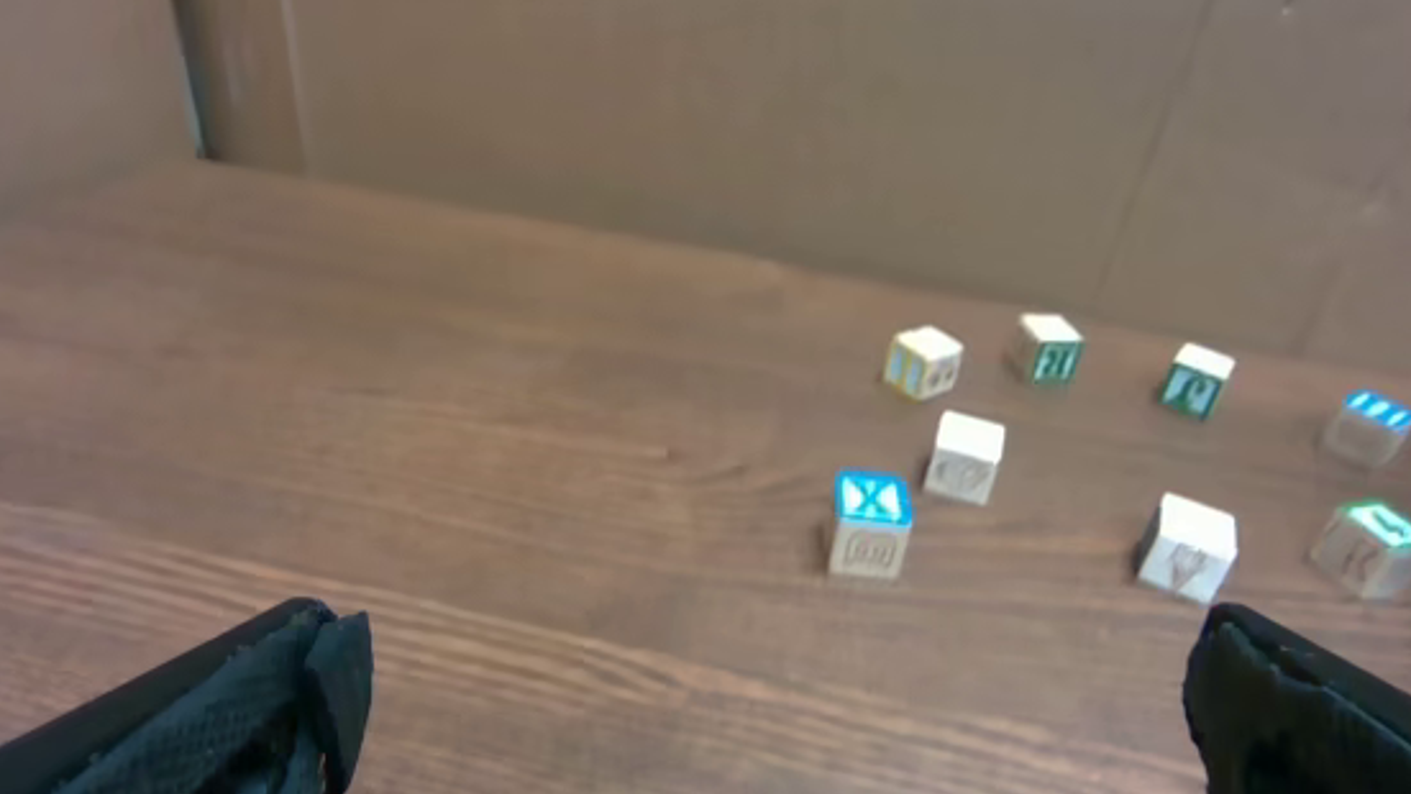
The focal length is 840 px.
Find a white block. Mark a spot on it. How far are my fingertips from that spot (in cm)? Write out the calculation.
Where the fingertips would meet: at (742, 650), depth ≈ 9.5 cm
White block: at (1189, 546), depth ≈ 34.8 cm
Ahead = object depth − fingertip depth = 34.8 − 9.5 = 25.3 cm
Right of the fingertips ≈ 18.5 cm
Down from the fingertips ≈ 4.6 cm
Total distance = √(ahead² + right² + down²) = √(25.3² + 18.5² + 4.6²) = 31.7 cm
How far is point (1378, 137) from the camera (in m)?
0.521
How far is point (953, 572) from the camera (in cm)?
35.7
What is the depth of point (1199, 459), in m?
0.455
